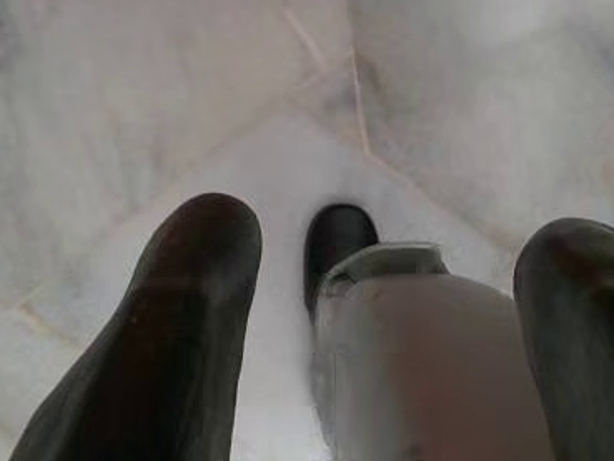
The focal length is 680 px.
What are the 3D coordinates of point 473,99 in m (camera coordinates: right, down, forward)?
(0.156, -0.123, 0.631)

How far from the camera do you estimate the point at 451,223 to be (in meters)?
0.64

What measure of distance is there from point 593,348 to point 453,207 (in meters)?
0.57

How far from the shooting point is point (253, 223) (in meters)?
0.10

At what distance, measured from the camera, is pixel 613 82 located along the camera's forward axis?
2.089 feet

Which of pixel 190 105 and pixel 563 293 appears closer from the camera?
pixel 563 293

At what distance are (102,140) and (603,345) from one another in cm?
59.2

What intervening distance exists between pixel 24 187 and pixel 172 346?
0.60m

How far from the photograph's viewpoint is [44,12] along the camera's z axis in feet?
1.99

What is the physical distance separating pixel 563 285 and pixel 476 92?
1.895ft

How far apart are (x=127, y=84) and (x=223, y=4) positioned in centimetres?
11.2

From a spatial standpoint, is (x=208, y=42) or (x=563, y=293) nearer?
(x=563, y=293)

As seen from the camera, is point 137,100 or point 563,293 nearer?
point 563,293

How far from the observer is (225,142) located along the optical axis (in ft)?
2.04

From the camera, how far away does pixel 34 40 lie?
0.61 meters

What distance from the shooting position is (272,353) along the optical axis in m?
0.64

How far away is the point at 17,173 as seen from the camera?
2.017ft

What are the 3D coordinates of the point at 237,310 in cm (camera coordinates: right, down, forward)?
(-0.9, 1.0, 8.7)

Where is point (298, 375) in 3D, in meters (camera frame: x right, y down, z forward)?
(-0.007, 0.136, 0.640)

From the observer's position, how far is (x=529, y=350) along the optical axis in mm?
99

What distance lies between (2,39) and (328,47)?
287mm
